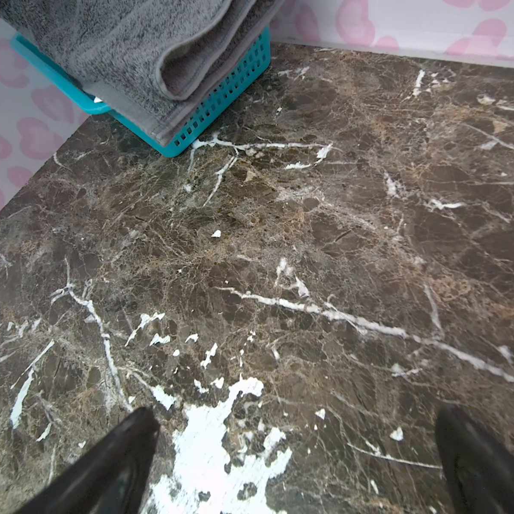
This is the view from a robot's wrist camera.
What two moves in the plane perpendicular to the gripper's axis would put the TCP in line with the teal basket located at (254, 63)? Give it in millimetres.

left 46 millimetres and up 130 millimetres

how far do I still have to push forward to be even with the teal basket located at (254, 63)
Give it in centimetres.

about 37.8 centimetres

